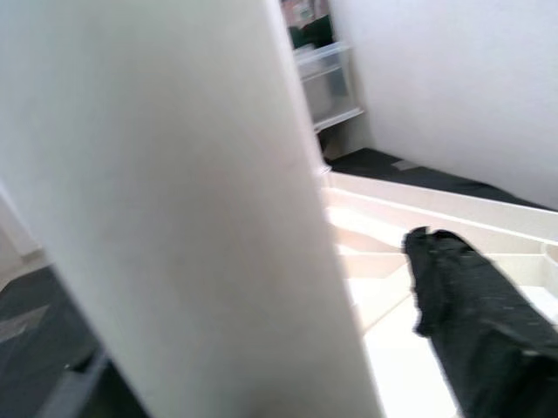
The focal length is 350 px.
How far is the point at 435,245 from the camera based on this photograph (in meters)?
0.084

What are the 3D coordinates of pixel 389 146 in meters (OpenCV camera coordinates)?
(0.228, -0.120, 0.740)

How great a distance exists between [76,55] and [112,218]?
2.0 centimetres

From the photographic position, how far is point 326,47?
72.4 centimetres

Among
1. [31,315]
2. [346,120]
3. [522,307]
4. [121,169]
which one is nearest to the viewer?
[121,169]

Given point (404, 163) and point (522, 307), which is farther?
point (404, 163)

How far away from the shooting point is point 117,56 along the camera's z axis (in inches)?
1.44

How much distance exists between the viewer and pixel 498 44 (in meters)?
0.433

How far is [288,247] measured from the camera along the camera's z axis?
46 millimetres

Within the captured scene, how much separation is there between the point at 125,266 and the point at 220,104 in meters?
0.024

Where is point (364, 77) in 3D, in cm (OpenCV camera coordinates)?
(17.5, -26.0, 73.0)

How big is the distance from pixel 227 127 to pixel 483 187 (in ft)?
1.797

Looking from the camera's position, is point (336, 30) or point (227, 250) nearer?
point (227, 250)

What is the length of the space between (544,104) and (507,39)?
0.088 m

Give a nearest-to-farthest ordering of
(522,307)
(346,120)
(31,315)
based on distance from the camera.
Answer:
(522,307) → (31,315) → (346,120)

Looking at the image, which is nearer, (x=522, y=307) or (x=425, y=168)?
(x=522, y=307)

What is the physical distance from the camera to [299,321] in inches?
1.98

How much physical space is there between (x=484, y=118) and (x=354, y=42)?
1.102 feet

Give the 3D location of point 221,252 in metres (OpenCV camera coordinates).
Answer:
(-0.007, 0.006, 0.042)

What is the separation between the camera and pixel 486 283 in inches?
2.71

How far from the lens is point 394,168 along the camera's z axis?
677mm

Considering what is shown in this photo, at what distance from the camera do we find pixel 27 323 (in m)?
0.548
